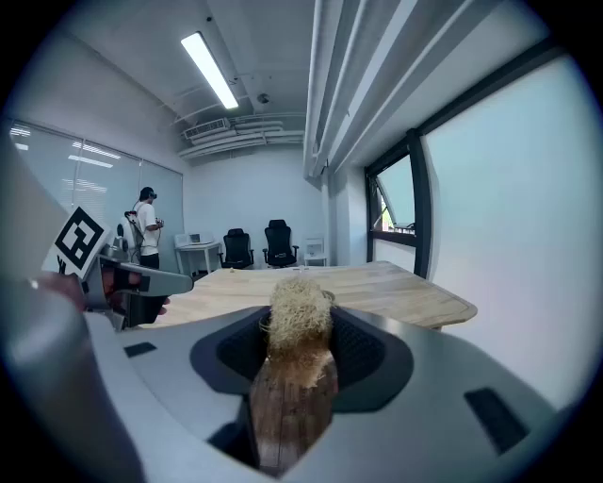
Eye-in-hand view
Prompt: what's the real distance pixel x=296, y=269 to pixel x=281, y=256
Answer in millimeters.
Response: roughly 1718 millimeters

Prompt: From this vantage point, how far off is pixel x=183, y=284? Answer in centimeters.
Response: roughly 15.3 centimeters

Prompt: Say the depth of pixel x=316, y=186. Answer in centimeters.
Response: roughly 286.3 centimeters

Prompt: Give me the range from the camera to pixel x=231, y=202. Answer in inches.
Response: roughly 111.2 inches

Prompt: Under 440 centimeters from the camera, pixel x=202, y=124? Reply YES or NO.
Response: YES

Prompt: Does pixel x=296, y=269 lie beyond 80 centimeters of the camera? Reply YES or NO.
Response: YES

